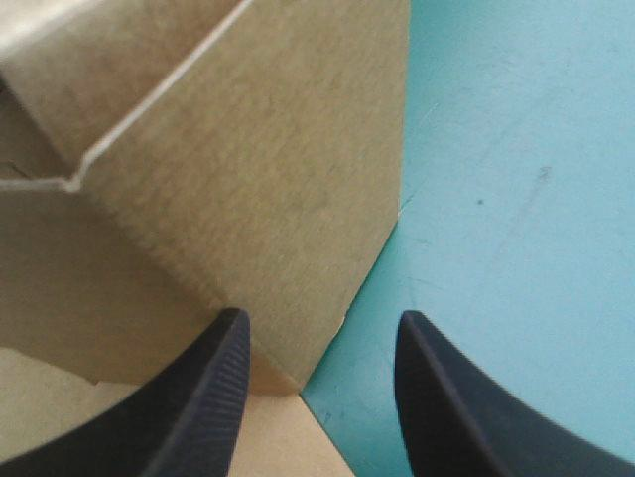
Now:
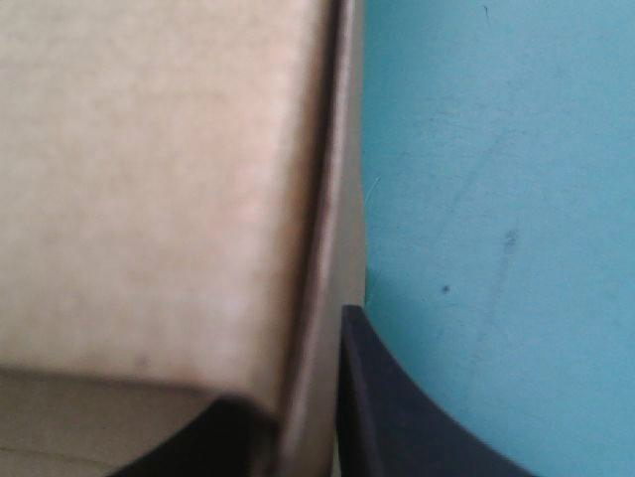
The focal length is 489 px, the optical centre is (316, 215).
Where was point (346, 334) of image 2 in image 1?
on the gripper
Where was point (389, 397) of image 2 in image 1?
on the gripper
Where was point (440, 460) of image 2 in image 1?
on the gripper
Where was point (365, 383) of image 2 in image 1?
on the gripper
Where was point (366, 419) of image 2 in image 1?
on the gripper
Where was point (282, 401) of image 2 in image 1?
on the gripper
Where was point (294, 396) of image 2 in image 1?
on the gripper
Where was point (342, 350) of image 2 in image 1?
on the gripper
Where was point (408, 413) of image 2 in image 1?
on the gripper
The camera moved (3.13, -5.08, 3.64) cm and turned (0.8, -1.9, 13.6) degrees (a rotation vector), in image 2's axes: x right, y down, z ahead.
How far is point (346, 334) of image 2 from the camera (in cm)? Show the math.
In image 1: it moves with the camera, so can't triangulate
Depth ≈ 10.3 cm
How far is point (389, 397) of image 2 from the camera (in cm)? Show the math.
In image 1: it moves with the camera, so can't triangulate
Depth ≈ 8.0 cm
